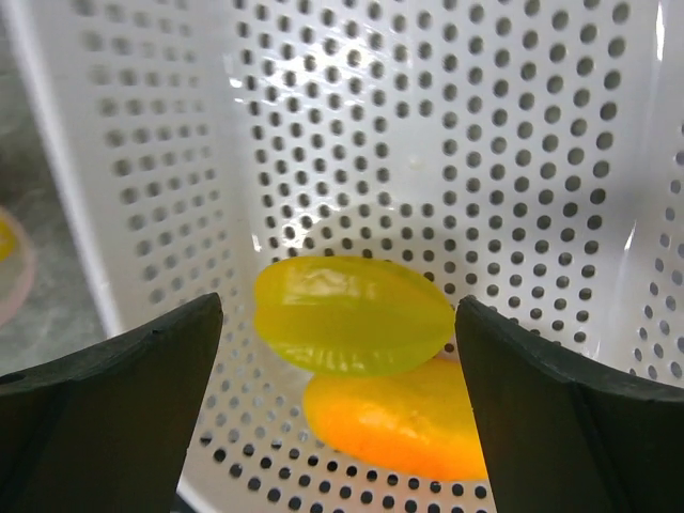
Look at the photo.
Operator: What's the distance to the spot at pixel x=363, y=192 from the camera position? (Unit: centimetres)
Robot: 21.3 cm
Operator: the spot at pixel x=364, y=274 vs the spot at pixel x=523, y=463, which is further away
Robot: the spot at pixel x=364, y=274
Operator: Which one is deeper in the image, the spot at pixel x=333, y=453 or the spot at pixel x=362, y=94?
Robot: the spot at pixel x=333, y=453
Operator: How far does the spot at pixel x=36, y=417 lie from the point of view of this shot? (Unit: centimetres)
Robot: 6.4 cm
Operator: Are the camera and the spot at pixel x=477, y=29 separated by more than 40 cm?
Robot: no
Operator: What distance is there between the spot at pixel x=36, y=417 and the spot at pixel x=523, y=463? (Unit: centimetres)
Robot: 9.2 cm
